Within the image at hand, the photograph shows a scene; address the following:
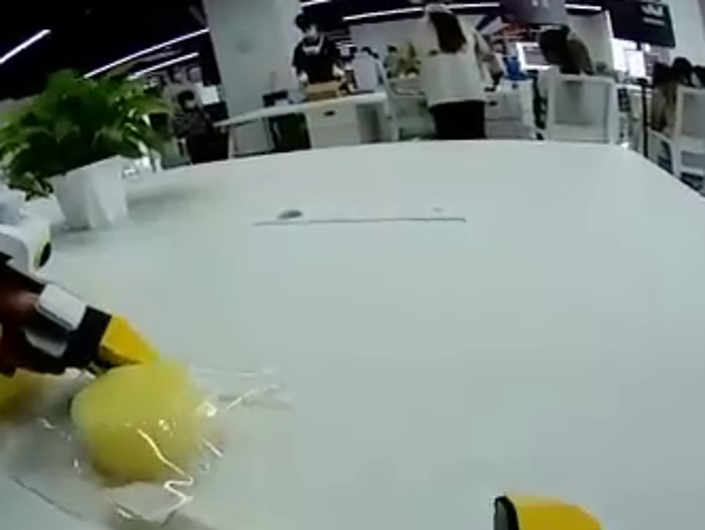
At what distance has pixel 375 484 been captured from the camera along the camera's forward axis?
20.9 cm

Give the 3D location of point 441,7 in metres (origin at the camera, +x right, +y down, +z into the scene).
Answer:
(0.634, -1.537, 2.357)

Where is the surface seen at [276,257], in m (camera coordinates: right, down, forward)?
(-0.086, -0.009, 0.502)

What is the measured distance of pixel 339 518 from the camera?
0.191 metres

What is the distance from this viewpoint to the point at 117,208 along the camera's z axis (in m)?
0.808

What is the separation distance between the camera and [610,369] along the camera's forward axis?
0.267m

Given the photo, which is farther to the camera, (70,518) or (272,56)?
(272,56)

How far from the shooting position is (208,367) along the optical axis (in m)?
0.317

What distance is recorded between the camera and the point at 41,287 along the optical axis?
0.242m

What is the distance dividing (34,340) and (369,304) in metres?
0.265

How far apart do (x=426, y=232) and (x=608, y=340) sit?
0.268m

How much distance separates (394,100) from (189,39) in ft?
12.633

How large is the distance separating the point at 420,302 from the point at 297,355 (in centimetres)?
11.9

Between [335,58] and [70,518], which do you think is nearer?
[70,518]

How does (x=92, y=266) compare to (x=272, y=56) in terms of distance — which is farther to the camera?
(x=272, y=56)

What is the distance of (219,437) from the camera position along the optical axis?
246mm

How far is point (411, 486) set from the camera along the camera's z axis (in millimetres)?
206

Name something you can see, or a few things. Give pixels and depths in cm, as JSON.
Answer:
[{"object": "rounded yellow block", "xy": [138, 420], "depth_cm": 20.7}]
